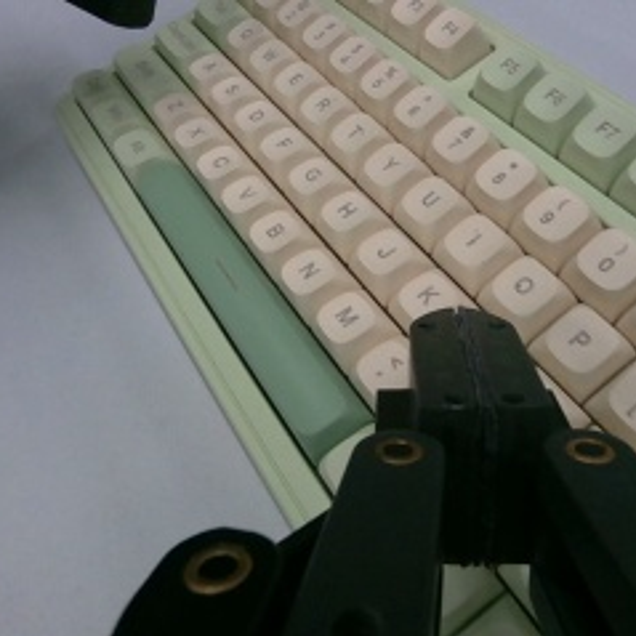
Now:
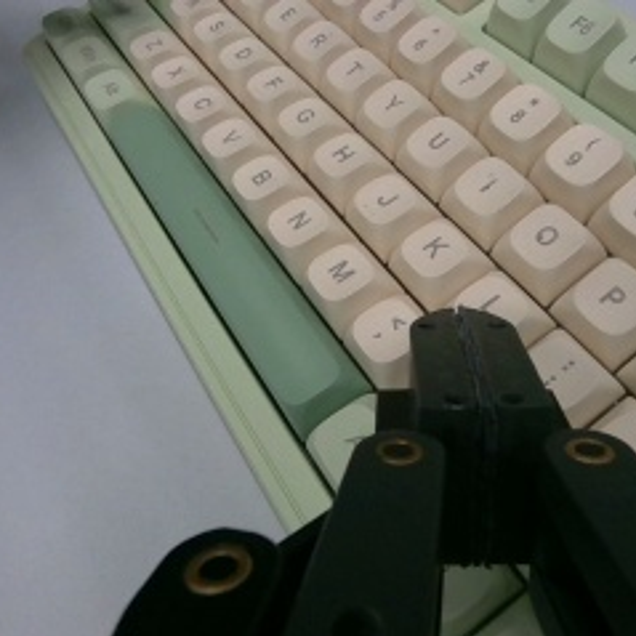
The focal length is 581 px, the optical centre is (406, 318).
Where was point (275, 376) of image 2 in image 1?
[290, 409]
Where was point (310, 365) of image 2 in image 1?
[320, 400]
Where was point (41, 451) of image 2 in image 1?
[79, 474]
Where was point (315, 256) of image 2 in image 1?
[323, 303]
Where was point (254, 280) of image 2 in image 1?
[270, 324]
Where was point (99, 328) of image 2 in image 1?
[128, 363]
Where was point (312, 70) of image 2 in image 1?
[319, 132]
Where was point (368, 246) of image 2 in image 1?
[370, 293]
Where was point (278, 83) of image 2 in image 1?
[288, 144]
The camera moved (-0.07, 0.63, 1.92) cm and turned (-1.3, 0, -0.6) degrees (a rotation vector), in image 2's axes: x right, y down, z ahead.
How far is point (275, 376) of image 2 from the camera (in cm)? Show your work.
Match in image 1: (290, 409)
Lens distortion: small
With the camera's turn undone = (290, 409) rotated by (1.3, 0, 0.6) degrees = (290, 394)
Disparity in y = 394 - 376 = 18 px
Pixels from centre = 394 - 318 = 76 px
Depth = (focal length * move down - pixels from centre * move ahead) / disparity = (581 * 0.63 - 76 * 1.92) / 18 = (366.03 - 145.92) / 18 = 220.11 / 18 = 12.2 cm
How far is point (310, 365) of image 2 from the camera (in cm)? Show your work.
Match in image 1: (320, 400)
Lens distortion: small
With the camera's turn undone = (320, 400) rotated by (1.3, 0, 0.6) degrees = (319, 386)
Disparity in y = 386 - 365 = 21 px
Pixels from centre = 386 - 318 = 68 px
Depth = (focal length * move down - pixels from centre * move ahead) / disparity = (581 * 0.63 - 68 * 1.92) / 21 = (366.03 - 130.56) / 21 = 235.47 / 21 = 11.2 cm
